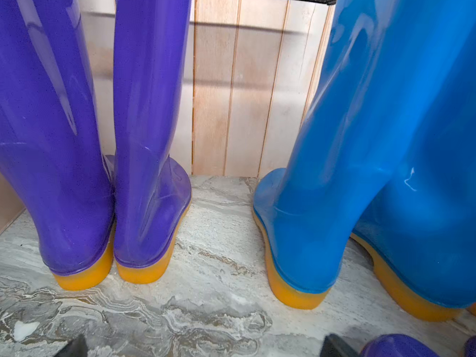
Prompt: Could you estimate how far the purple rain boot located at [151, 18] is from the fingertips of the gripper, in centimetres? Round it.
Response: 15

